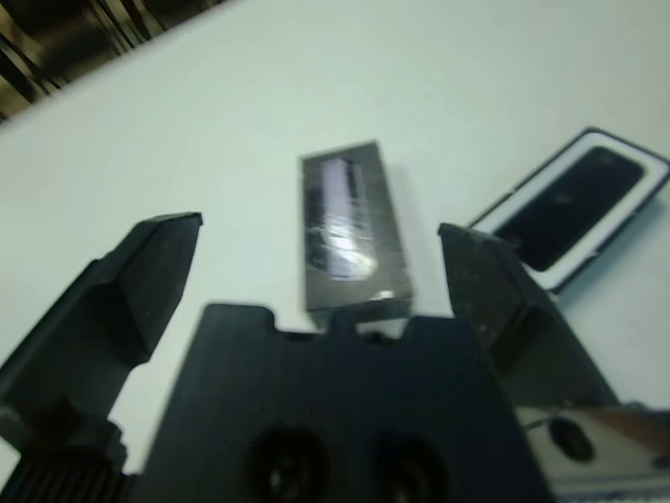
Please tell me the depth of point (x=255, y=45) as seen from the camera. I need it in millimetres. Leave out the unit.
369
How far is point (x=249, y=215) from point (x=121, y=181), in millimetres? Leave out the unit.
147
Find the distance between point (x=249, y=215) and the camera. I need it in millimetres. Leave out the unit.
233
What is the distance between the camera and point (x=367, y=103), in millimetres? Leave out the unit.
271
